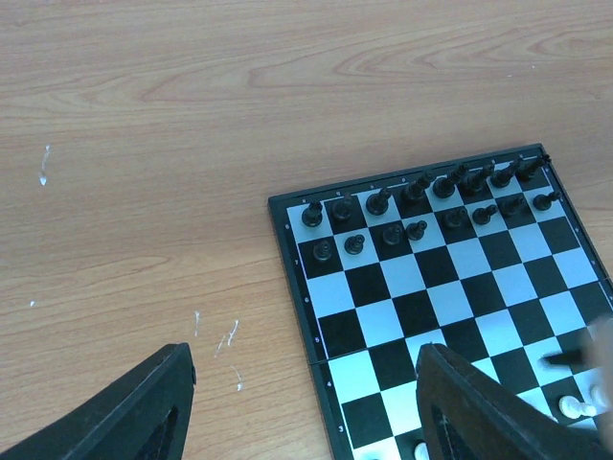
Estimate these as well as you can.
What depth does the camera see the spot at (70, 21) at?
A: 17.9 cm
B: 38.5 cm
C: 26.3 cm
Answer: B
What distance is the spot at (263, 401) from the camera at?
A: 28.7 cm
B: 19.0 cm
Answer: A
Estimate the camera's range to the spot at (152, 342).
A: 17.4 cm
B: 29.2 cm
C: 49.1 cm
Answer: B
